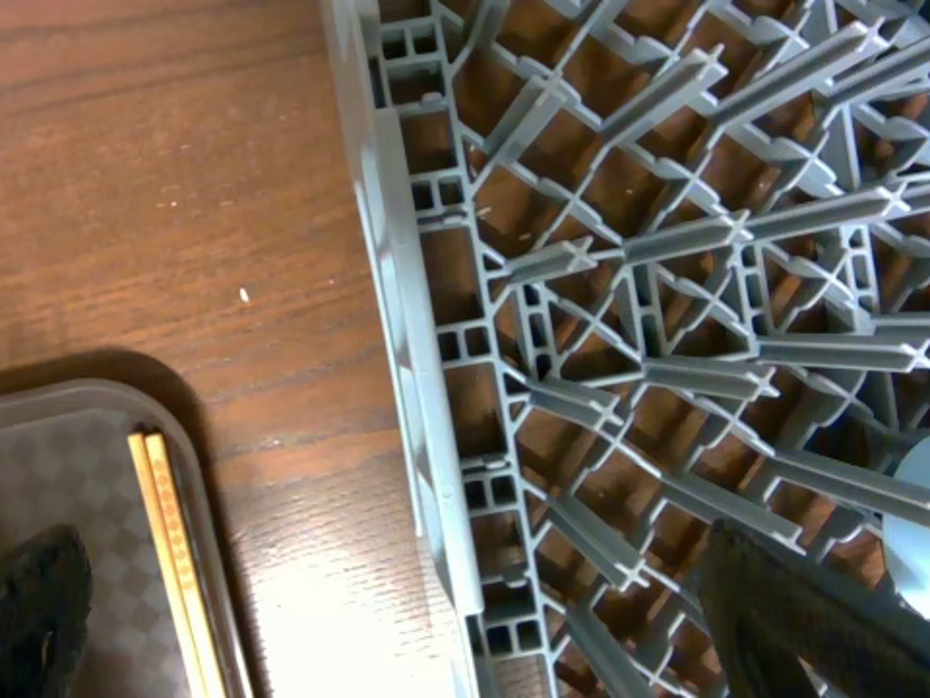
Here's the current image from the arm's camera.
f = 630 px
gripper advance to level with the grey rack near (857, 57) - 0.157 meters
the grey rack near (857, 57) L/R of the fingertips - Right
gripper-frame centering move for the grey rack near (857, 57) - Right by 0.157 meters, then up by 0.073 meters
